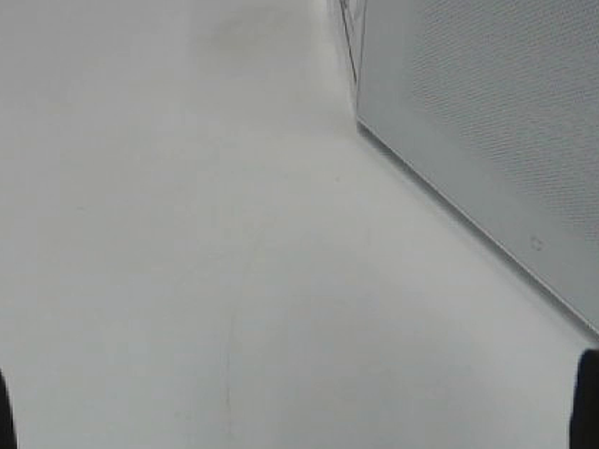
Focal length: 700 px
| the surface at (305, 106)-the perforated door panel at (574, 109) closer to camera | the perforated door panel at (574, 109) |
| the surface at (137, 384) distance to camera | 39.9 cm |
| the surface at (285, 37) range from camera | 62.8 cm |
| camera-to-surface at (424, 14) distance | 42.2 cm |
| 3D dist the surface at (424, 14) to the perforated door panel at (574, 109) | 11.4 cm |
